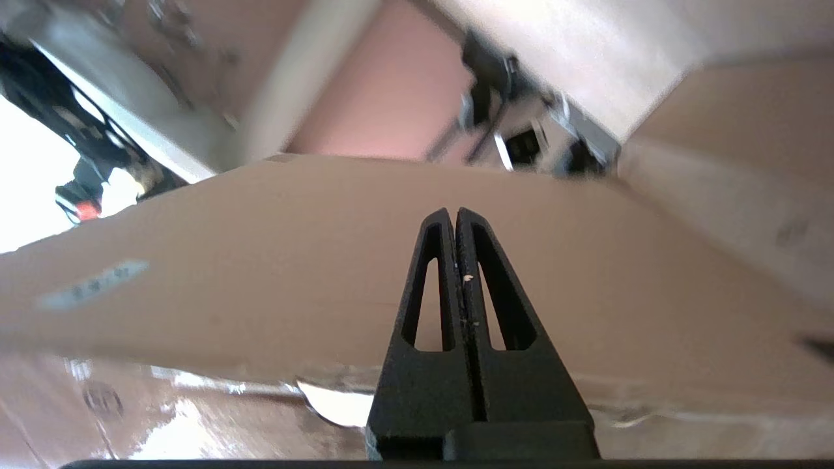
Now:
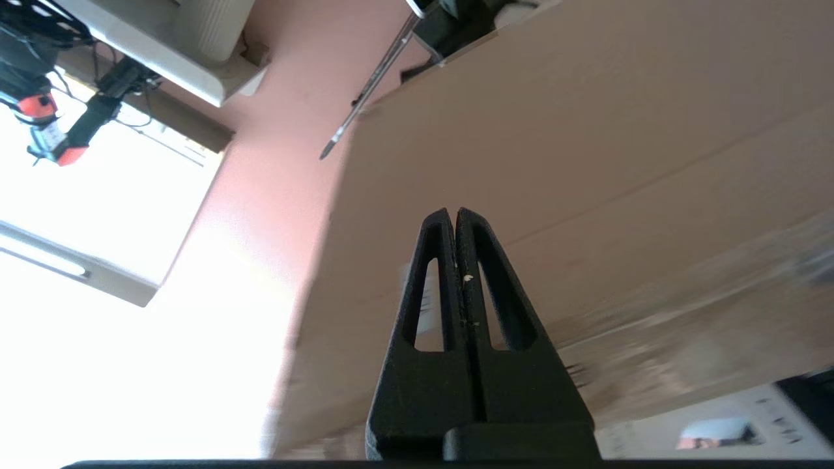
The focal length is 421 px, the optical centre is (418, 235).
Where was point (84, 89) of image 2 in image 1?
[137, 189]
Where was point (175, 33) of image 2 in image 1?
[218, 154]
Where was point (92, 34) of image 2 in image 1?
[149, 154]
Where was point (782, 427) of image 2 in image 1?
out of view
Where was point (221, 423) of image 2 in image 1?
out of view
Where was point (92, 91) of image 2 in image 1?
[145, 190]
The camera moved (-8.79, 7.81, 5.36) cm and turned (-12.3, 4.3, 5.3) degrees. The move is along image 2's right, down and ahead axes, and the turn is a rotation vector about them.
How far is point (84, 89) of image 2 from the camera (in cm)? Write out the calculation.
Same point in image 1: (137, 189)
Lens distortion: small
Corrected for the turn = (137, 189) rotated by (12.3, -4.3, -5.3) degrees = (67, 120)
Shift in y = 120 − 89 = 31 px
Pixels from centre = 120 − 235 = -115 px
Depth = (focal length × move down − pixels from centre × move ahead) ÷ shift = (421 × 7.81 − (-115) × 5.36) ÷ 31 = (3288.01 − (-616.4)) ÷ 31 = 3904.41 ÷ 31 = 125.9 cm
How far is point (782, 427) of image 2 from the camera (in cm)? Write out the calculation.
Same point in image 1: out of view, so can't triangulate
Estimated depth ≈ 48.3 cm
